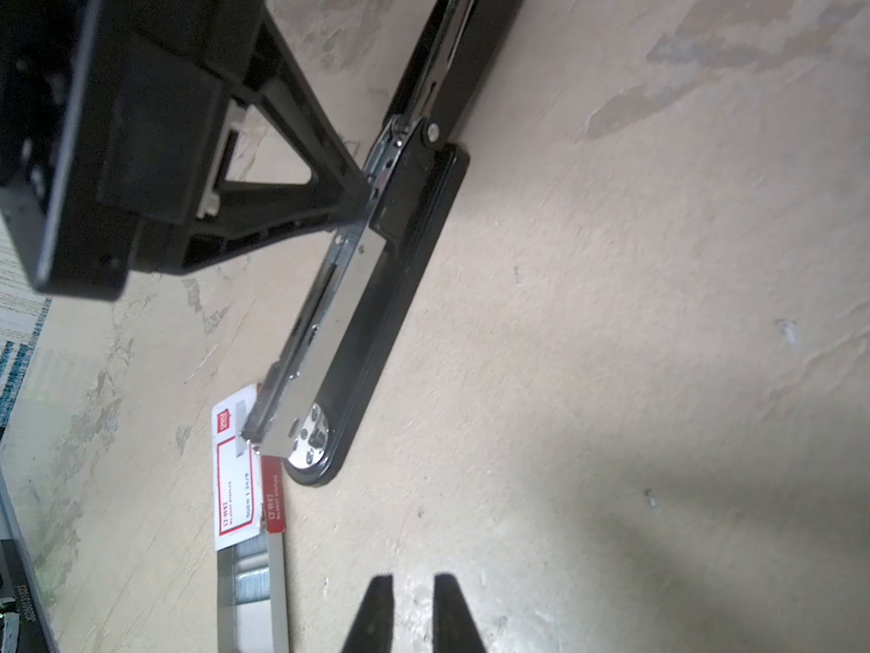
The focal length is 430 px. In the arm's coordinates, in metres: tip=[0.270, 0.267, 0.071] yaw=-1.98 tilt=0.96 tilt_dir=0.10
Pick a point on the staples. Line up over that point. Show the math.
Staples: pixel (257, 586)
Going straight down, the gripper lands at: (509, 576)
Offset right in the picture ≈ -0.118 m
Offset up in the picture ≈ -0.010 m
Picture right, in the arm's axes = (cos(yaw), sin(yaw)) = (cos(-1.98), sin(-1.98)) = (-0.398, -0.917)
Picture up, in the arm's axes = (-sin(yaw), cos(yaw)) = (0.917, -0.398)
Move = offset right * picture right + offset up * picture up = -0.118 * (-0.398, -0.917) + (-0.010) * (0.917, -0.398) = (0.038, 0.112) m
New position = tip + move = (0.270, 0.267) + (0.038, 0.112) = (0.308, 0.379) m
Length of the move = sqrt(0.038^2 + 0.112^2) = 0.118 m
Lined up before the move (within 0.02 m)? 0.118 >= 0.02, so no
